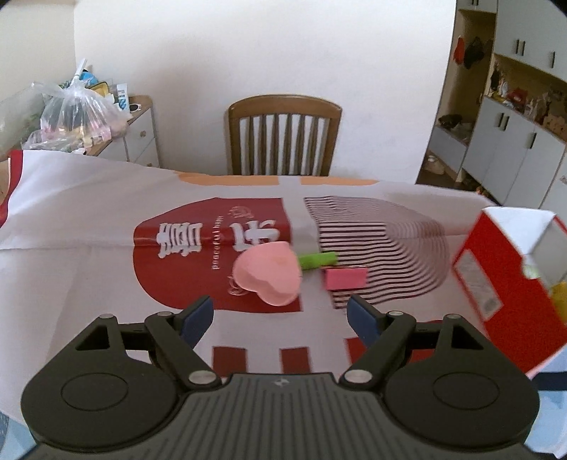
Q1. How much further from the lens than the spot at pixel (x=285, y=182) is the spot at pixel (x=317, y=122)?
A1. Roughly 0.556 m.

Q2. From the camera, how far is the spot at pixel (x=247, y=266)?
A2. I'd say 0.288 m.

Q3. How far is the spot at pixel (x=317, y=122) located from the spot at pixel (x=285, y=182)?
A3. I get 0.689 m.

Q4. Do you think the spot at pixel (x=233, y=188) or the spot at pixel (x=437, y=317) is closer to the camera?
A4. the spot at pixel (x=437, y=317)

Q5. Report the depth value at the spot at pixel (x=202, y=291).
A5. Maybe 0.287 m.

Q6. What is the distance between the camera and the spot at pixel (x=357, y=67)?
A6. Estimated at 0.893 m.

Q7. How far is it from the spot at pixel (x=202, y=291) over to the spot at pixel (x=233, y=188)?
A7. ~0.218 m

